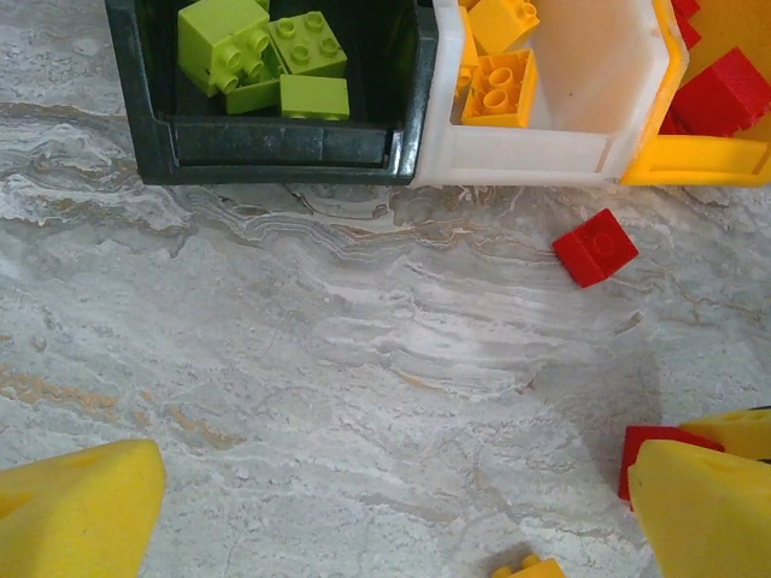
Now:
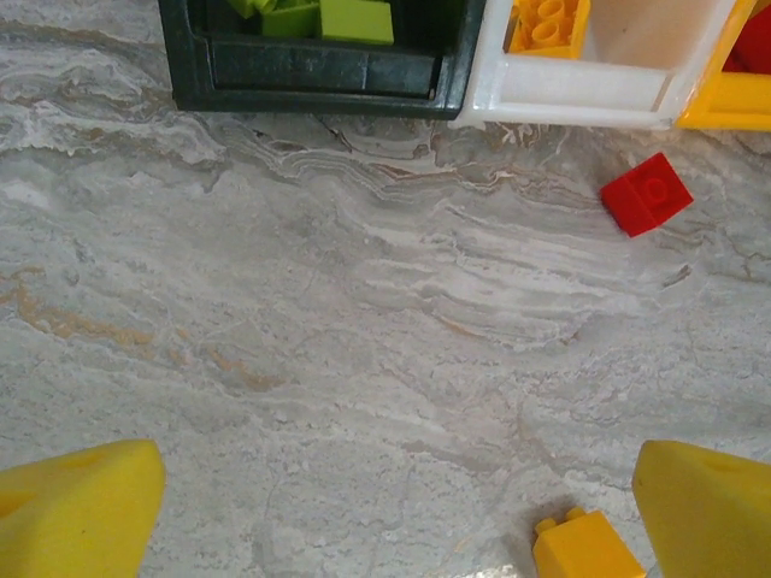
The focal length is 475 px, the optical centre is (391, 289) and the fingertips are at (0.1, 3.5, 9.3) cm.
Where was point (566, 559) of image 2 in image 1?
out of view
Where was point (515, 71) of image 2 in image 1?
[463, 140]
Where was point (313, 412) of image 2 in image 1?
[274, 468]
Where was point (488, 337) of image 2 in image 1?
[445, 389]
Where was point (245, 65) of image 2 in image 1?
[206, 143]
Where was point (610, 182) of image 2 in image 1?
[561, 236]
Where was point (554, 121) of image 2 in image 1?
[504, 182]
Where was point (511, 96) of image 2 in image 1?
[461, 162]
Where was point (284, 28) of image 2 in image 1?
[248, 103]
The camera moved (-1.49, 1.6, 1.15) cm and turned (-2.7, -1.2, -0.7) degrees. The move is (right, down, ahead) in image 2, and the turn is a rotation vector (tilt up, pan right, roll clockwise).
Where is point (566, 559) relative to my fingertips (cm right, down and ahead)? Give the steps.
Same point in image 1: out of view, so can't triangulate
Depth ≈ 19.2 cm
Right of the camera ≈ 7.2 cm
Down from the camera ≈ 11.1 cm
Offset = (right, down, depth) - fingertips = (7.2, 11.1, 19.2) - (0.1, 3.5, 9.3) = (7.1, 7.6, 9.9) cm
Between the fingers? no
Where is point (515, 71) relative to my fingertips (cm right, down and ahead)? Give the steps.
Same point in image 1: (463, 140)
Lens distortion: small
Without the rotation = (463, 140) rotated by (2.7, 1.2, 0.7) degrees = (476, 115)
Parallax in y = 115 - 71 = 44 px
Pixels from centre = 115 - 289 = -174 px
Depth = (focal length * move down - pixels from centre * move ahead) / parallax = (475 * 1.6 - (-174) * 1.15) / 44 = (760 - (-200.1)) / 44 = 960.1 / 44 = 21.8 cm
Right of the camera = (x - centre x) * depth / focal length = (515 - 391) * 21.8 / 475 = 5.7 cm
Down from the camera = (y - centre y) * depth / focal length = (71 - 289) * 21.8 / 475 = -10.0 cm
Offset = (right, down, depth) - fingertips = (5.7, -10.0, 21.8) - (0.1, 3.5, 9.3) = (5.6, -13.5, 12.5) cm
Between the fingers? no
